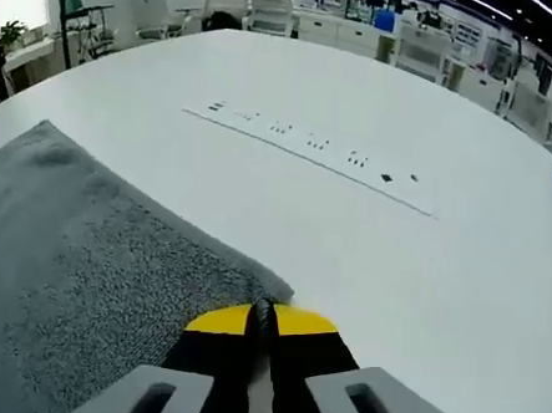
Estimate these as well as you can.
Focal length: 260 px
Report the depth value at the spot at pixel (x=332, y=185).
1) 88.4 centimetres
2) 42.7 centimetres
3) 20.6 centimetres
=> 3)
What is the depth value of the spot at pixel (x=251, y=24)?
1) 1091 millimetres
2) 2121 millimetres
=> 2)
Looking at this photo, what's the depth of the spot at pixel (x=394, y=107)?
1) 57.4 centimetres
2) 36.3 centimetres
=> 2)
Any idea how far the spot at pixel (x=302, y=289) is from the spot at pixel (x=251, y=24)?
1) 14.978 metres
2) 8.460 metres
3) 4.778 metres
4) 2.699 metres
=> 4)
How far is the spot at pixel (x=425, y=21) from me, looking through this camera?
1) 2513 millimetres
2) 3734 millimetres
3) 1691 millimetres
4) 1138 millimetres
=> 2)
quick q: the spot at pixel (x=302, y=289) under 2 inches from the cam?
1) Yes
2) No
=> 2)
